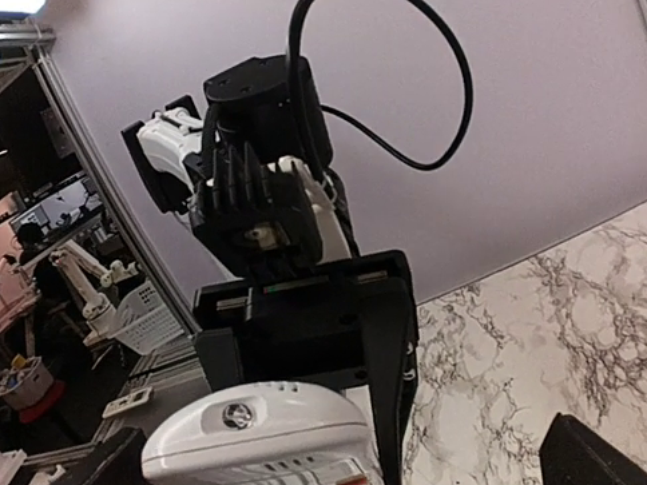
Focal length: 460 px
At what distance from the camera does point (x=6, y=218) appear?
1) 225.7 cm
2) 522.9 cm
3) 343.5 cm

3

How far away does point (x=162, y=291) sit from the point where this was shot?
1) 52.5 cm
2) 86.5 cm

2

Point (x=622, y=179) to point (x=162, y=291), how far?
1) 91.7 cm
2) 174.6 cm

1

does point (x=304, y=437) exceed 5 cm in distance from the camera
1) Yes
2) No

1

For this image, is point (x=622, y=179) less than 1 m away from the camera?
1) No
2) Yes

2

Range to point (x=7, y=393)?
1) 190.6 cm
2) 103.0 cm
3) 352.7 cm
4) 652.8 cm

1

